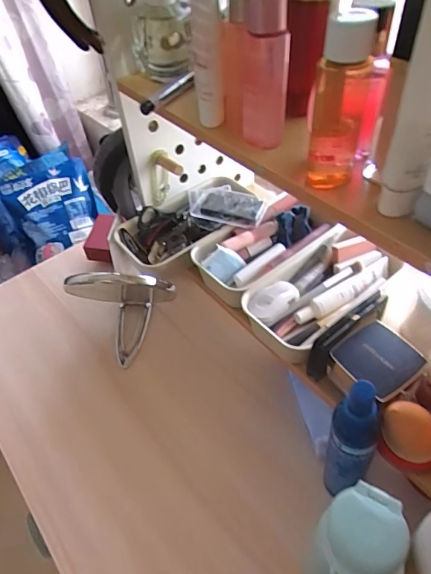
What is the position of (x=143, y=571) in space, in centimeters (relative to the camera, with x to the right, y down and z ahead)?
(-7.6, 29.7, 45.1)

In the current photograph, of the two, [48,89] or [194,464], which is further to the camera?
[48,89]

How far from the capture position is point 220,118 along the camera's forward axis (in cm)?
37.9

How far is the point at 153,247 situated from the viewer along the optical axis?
1.930ft

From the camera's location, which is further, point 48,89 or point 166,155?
point 48,89

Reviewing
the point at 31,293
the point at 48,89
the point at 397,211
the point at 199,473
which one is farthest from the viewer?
the point at 48,89

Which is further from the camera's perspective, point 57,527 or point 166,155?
point 166,155

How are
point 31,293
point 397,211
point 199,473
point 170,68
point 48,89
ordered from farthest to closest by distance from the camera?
1. point 48,89
2. point 31,293
3. point 199,473
4. point 170,68
5. point 397,211

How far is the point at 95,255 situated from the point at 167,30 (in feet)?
1.22

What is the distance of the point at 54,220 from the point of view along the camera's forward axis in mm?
836

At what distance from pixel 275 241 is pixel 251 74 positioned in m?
0.28

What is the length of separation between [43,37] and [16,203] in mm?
476

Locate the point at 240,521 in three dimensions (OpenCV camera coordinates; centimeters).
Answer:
(2.7, 26.0, 47.8)

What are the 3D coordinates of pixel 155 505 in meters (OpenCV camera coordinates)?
(-0.070, 0.256, 0.505)

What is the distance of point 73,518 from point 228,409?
0.22 metres

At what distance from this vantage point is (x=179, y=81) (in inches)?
16.90

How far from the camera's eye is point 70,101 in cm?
110.5

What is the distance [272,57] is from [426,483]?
384mm

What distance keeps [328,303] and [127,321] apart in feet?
1.02

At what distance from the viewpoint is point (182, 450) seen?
1.797 feet

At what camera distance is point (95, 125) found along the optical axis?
1180 millimetres

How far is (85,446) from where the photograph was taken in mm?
552

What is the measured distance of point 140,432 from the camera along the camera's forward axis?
56.6 cm
